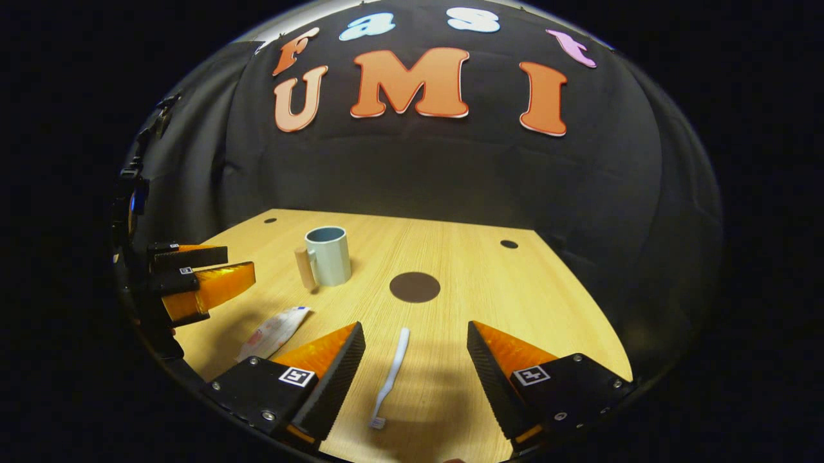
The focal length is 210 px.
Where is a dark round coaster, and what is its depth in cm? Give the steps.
Location: (413, 287)
Opposite edges: (389, 287), (440, 287)
Size in the image = 440 - 389 = 51 px
True size ≈ 8.9 cm
Distance = focal length · true size / size in the image = 210 · 8.9 / 51 = 36.6 cm
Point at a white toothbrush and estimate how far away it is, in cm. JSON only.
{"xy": [399, 355], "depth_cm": 21.2}
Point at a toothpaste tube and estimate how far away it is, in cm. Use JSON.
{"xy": [273, 333], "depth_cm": 20.7}
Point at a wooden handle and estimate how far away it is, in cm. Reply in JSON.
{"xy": [301, 254], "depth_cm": 26.8}
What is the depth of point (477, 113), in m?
0.470
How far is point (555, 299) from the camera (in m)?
0.313
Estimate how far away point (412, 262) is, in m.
0.434
